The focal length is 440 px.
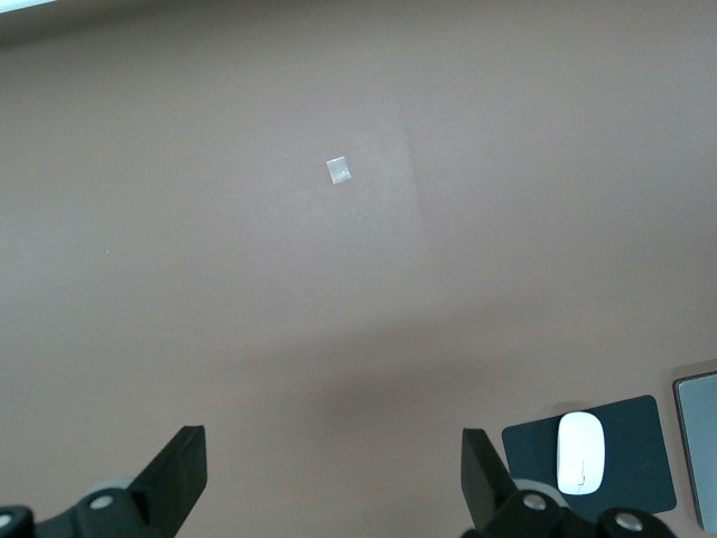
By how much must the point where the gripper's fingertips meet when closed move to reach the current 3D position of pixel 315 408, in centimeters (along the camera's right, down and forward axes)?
(-5.2, 11.7, 41.4)

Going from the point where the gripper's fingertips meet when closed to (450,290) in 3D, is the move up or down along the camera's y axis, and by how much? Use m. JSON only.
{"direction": "up", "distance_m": 0.040}

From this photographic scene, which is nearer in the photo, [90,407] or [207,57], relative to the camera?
[207,57]

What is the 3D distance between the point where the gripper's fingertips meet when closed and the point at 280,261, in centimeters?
41.7

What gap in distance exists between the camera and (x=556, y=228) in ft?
1.806

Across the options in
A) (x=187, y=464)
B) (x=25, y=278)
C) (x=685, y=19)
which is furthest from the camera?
(x=25, y=278)

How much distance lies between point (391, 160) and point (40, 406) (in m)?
0.578

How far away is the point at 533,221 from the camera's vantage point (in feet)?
1.806

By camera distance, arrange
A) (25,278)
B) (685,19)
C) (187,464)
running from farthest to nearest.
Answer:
(25,278), (685,19), (187,464)

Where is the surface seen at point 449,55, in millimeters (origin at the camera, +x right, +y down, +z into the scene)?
(109, -271, 535)

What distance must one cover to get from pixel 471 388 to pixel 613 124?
0.379 meters

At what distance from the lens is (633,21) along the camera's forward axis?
52.6cm

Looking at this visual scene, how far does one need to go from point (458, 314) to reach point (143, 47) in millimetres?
525

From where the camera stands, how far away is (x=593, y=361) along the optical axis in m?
0.563

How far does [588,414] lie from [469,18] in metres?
0.521

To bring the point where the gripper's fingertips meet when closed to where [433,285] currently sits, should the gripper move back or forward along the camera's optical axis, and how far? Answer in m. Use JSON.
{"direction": "forward", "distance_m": 0.396}

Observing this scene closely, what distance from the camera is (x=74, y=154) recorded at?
558mm

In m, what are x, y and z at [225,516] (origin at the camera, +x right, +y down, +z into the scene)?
(-0.188, 0.334, 0.594)

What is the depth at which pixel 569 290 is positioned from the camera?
557mm

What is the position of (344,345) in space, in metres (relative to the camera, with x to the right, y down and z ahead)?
(-0.023, 0.094, 0.570)

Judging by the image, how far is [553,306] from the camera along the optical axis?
22.01 inches

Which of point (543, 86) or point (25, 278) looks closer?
point (543, 86)

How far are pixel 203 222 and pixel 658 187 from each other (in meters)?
0.581

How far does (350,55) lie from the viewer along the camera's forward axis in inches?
21.20

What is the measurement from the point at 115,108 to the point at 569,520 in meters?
0.639

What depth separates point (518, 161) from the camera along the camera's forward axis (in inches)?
21.45
